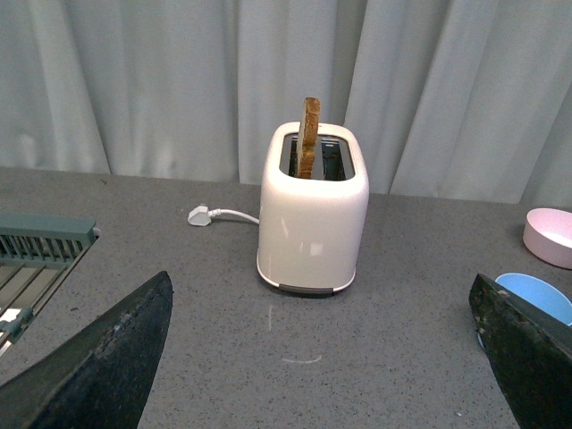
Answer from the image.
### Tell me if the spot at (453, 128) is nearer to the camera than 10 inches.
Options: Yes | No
No

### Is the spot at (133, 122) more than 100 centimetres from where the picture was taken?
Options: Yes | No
No

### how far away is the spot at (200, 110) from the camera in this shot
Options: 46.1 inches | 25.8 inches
25.8 inches

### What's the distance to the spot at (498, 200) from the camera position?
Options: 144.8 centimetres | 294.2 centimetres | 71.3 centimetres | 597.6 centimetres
71.3 centimetres

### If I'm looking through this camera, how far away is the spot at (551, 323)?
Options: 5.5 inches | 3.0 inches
3.0 inches

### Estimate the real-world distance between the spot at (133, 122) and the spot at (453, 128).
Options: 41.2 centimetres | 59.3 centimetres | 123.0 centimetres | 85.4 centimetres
59.3 centimetres

